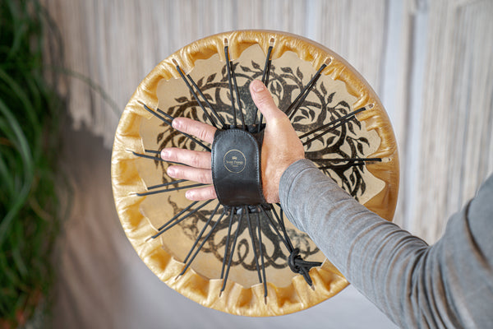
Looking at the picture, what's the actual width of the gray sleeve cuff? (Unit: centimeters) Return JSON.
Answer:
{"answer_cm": 7.9}
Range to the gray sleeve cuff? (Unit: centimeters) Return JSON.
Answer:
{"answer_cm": 49.3}
